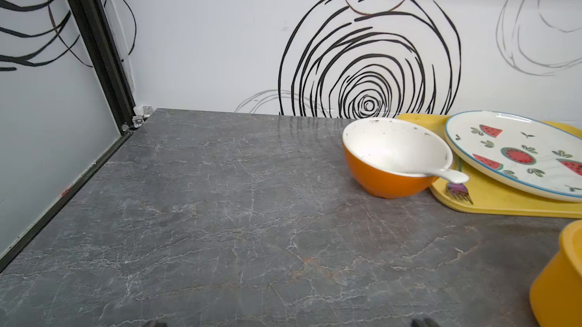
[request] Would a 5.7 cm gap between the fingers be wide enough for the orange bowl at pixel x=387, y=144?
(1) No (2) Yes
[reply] 1
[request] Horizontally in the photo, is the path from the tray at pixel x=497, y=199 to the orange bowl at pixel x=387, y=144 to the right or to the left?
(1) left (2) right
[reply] 1
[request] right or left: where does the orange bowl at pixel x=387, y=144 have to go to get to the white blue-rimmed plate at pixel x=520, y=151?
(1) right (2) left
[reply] 1
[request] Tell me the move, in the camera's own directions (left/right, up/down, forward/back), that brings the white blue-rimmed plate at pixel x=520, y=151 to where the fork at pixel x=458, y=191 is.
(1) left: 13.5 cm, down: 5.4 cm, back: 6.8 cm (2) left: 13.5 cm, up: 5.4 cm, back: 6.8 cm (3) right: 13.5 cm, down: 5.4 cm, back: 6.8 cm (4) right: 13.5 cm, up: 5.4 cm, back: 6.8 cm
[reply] 1
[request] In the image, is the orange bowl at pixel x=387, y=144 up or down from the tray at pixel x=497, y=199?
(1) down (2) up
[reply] 2
